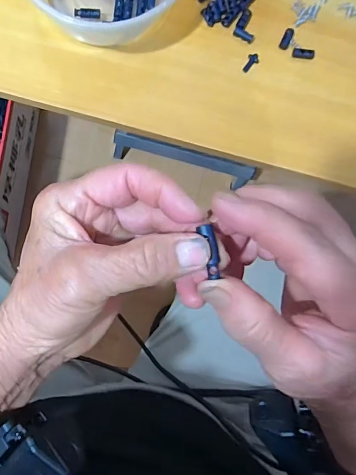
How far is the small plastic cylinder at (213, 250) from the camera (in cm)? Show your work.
Edges: (204, 224), (217, 279)
Actual span ≈ 2.6 cm
Apparent span = √((217 - 204)² + (279 - 224)²) = 57 px
Focal length ≈ 390 px
Depth = focal length × actual span / apparent span = 390 × 2.6 / 57 = 17.8 cm
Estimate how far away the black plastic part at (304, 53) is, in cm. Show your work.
Edges: (291, 52), (314, 55)
Actual span ≈ 2.1 cm
Apparent span = √((314 - 291)² + (55 - 52)²) = 23 px
Depth = focal length × actual span / apparent span = 390 × 2.1 / 23 = 35.6 cm
